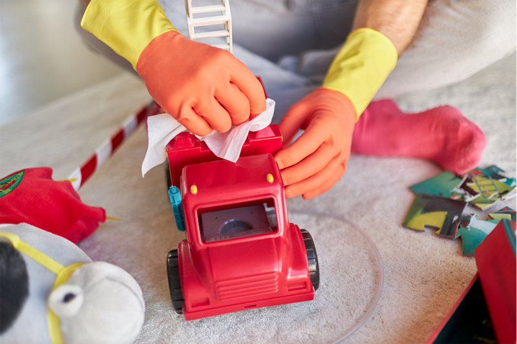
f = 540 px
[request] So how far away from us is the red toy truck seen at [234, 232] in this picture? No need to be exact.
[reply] The depth is 23 inches.
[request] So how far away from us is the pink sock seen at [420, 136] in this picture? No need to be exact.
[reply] The depth is 31 inches.
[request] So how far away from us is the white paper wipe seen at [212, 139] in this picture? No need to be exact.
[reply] The depth is 24 inches.
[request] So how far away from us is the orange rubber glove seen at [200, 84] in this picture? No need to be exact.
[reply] The depth is 22 inches.
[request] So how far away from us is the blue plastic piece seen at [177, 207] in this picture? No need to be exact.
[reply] The depth is 24 inches.
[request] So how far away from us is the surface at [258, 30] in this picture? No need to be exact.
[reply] The depth is 35 inches.
